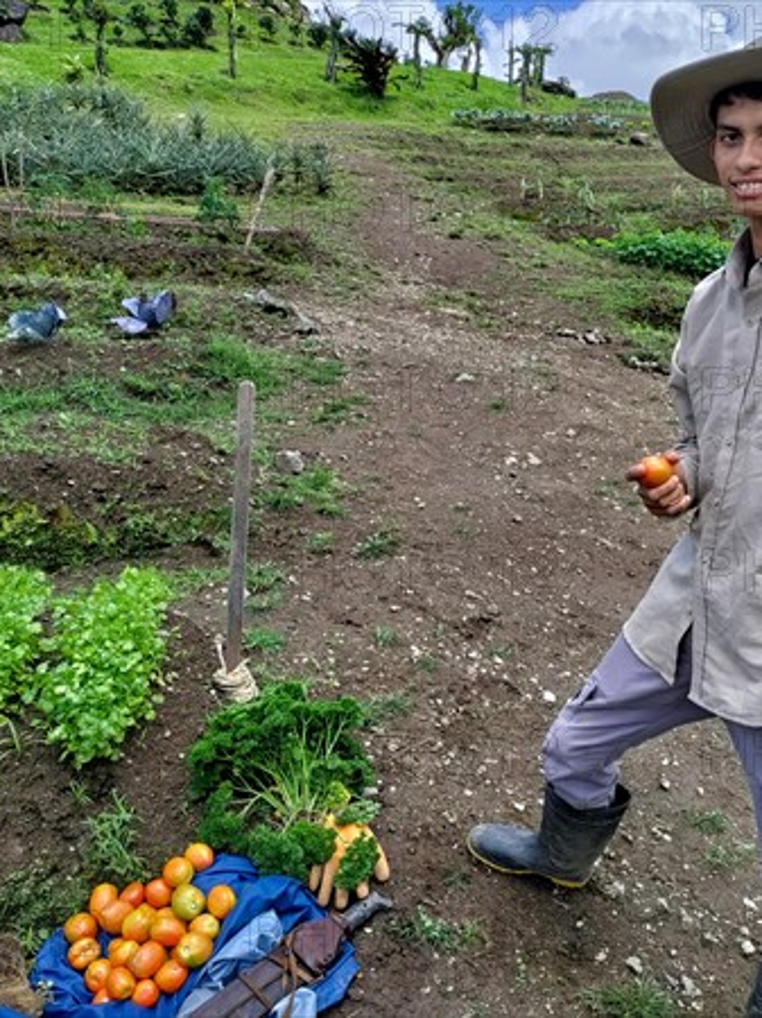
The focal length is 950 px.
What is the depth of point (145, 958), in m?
2.44
